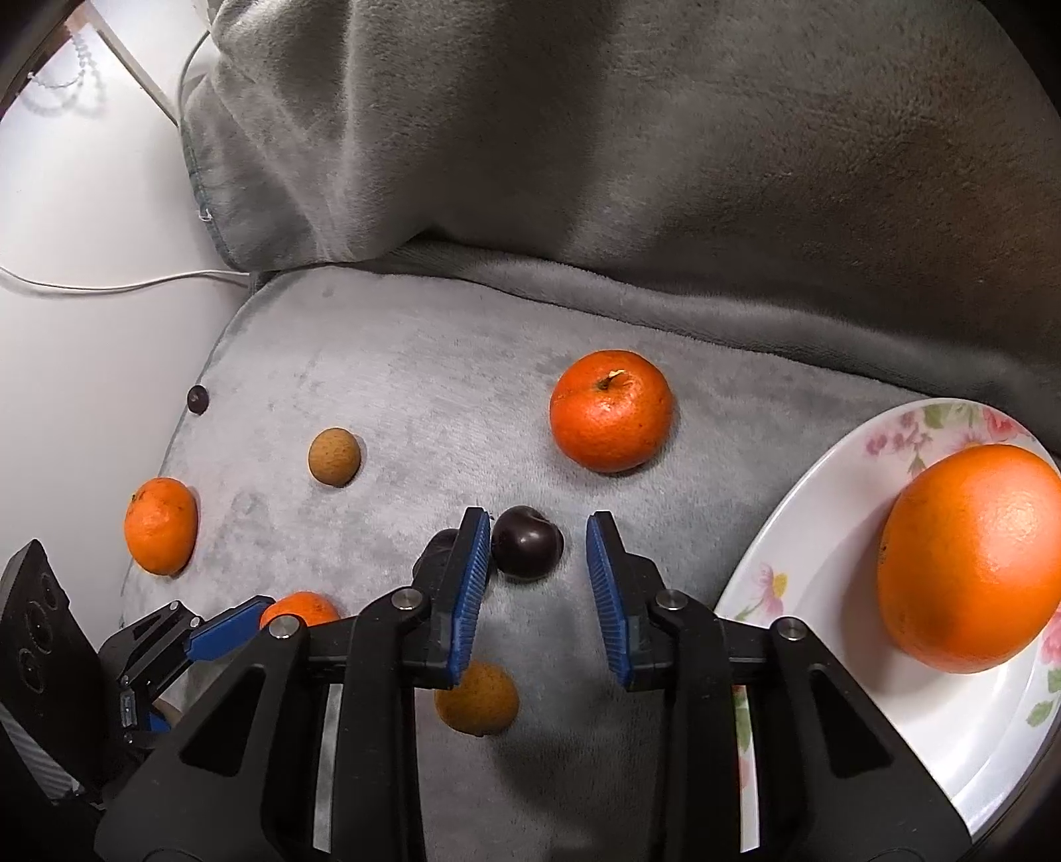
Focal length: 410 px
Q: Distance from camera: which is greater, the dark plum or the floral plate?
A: the dark plum
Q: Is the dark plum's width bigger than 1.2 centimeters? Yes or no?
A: yes
